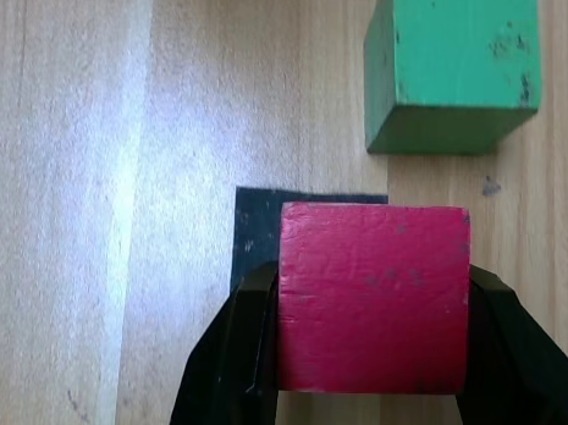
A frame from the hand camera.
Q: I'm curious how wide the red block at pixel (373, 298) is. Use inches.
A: 1.6 inches.
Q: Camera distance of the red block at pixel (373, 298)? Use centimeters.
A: 10.4 centimeters.
